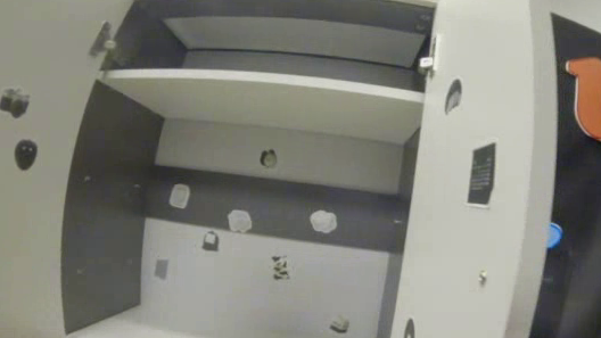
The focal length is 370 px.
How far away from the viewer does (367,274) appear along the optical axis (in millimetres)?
625

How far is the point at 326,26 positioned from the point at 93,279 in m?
0.591

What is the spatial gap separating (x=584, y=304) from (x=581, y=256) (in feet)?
0.485

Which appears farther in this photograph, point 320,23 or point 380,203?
point 380,203

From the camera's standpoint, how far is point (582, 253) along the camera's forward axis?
26.72 inches

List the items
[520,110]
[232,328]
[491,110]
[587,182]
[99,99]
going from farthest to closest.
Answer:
[587,182] → [232,328] → [99,99] → [491,110] → [520,110]

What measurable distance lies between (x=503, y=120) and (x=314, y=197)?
483 millimetres

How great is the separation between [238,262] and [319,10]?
1.654 ft

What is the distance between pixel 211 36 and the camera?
25.16 inches

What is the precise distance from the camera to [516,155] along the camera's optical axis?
0.551ft

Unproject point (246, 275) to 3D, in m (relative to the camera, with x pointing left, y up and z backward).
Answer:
(0.106, -0.220, -0.643)

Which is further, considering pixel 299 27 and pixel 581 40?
pixel 581 40

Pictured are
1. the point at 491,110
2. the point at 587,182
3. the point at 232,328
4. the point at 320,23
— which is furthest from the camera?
the point at 587,182

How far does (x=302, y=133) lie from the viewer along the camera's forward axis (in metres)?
0.671

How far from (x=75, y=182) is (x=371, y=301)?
1.813 feet

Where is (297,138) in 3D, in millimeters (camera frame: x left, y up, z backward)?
(6, 65, -671)

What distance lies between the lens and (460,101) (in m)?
0.278

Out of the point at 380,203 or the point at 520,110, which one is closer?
the point at 520,110

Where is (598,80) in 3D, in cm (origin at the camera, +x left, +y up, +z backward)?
(-79.9, 32.9, -73.8)

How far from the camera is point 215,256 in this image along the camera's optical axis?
2.141ft

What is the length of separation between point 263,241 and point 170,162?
0.253 m

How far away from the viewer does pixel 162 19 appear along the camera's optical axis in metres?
0.559

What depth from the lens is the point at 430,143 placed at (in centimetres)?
35.3
